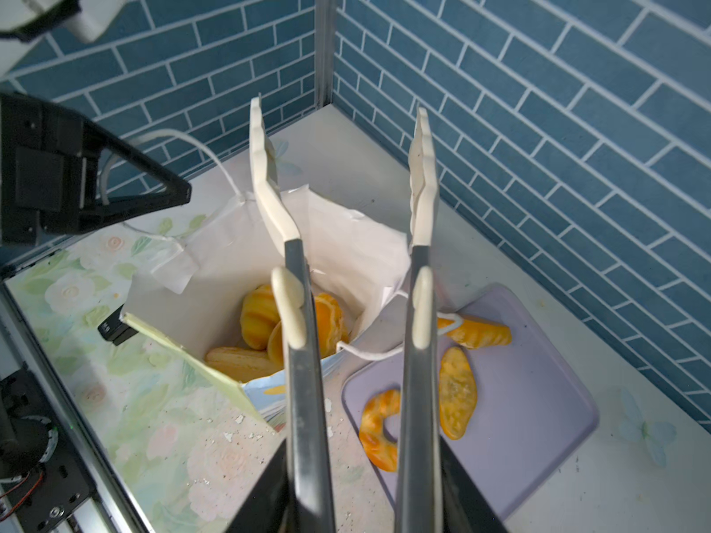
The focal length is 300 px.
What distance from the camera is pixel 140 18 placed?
43.9 cm

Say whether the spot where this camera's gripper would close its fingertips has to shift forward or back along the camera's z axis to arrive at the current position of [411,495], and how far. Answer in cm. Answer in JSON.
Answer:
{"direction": "back", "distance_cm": 3.1}

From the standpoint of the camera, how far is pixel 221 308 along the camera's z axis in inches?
14.30

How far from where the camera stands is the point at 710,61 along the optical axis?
0.324m

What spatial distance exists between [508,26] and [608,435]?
632 millimetres

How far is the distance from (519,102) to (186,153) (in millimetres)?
622

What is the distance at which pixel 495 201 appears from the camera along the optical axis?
23.51 inches

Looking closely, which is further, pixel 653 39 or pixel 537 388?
pixel 537 388

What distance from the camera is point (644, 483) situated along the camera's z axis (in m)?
0.474

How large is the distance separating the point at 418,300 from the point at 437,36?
585 mm

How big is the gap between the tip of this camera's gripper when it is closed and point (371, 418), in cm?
37.9

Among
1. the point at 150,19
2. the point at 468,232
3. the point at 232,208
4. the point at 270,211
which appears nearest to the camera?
the point at 270,211

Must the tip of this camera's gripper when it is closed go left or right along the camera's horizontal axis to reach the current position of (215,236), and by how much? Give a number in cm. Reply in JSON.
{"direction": "left", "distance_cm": 13.3}

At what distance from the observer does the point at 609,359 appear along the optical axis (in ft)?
1.794

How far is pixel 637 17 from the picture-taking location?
0.347 meters

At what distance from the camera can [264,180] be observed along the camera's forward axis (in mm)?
115

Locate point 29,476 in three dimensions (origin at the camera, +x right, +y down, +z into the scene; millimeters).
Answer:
(-404, 243, 365)

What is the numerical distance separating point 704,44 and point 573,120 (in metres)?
0.130

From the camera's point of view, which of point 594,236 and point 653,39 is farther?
point 594,236

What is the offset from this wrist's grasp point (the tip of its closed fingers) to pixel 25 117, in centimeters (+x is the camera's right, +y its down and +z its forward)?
(-15.0, -11.8, 5.0)

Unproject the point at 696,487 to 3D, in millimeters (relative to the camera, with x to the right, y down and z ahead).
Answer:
(570, 346, 478)

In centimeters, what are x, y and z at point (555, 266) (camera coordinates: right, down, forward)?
(38.7, 0.0, 57.7)

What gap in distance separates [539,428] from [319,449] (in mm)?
568

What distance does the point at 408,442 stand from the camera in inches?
2.65

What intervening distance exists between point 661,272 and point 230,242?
61.7cm

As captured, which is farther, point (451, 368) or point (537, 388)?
point (537, 388)

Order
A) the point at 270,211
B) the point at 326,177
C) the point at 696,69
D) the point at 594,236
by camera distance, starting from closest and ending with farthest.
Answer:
the point at 270,211, the point at 696,69, the point at 594,236, the point at 326,177
